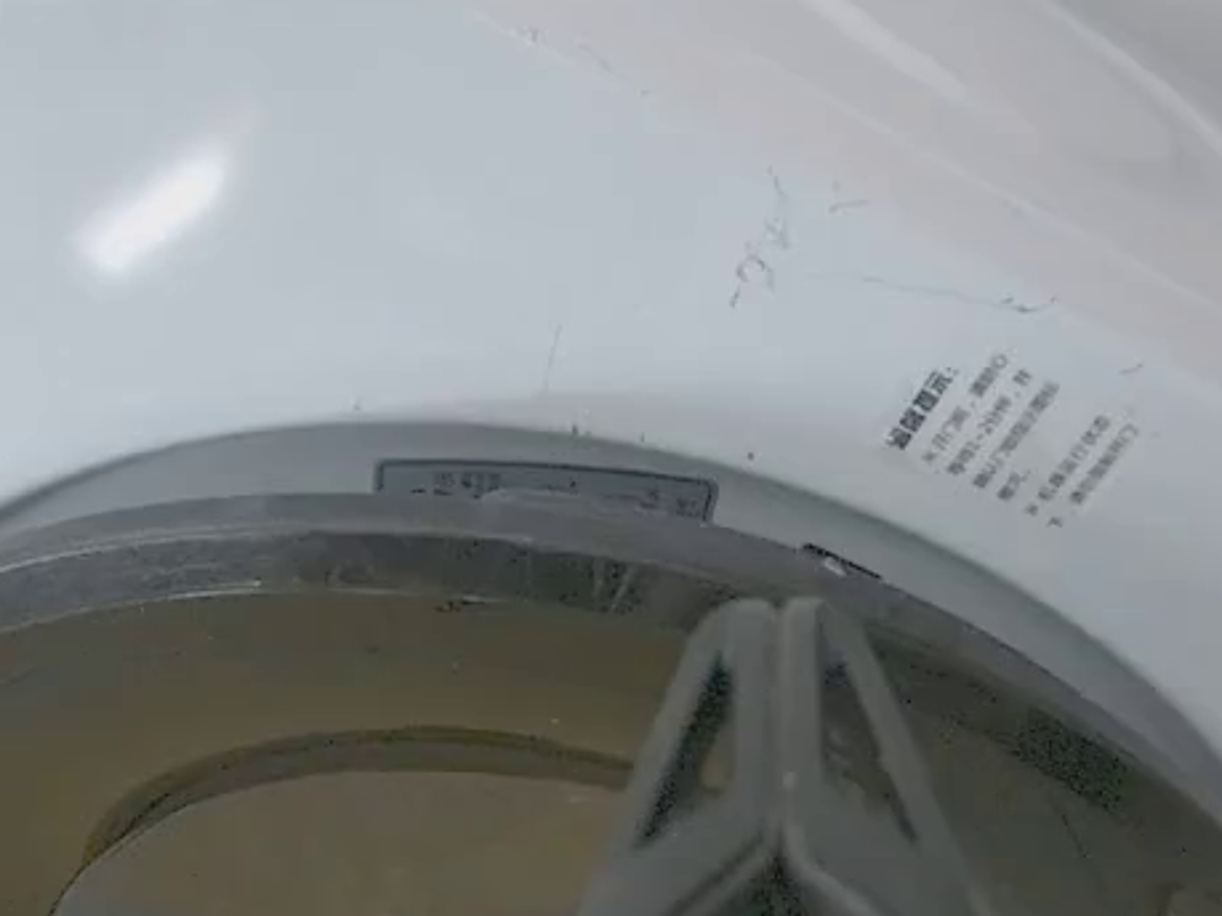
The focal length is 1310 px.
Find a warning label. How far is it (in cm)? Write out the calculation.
Pixel: (991, 424)
Endpoints: (917, 386), (1111, 474)
Size in pixels = sqrt((1111 - 917)**2 + (474 - 386)**2) = 213 px
Real size ~ 4.6 cm
Distance from the camera = focal length * real size / size in pixels = 1310 * 4.6 / 213 = 28.3 cm
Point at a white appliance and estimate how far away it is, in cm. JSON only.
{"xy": [105, 70], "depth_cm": 24.0}
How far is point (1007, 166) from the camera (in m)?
0.308
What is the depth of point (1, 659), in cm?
28.6
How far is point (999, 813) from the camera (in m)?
0.289
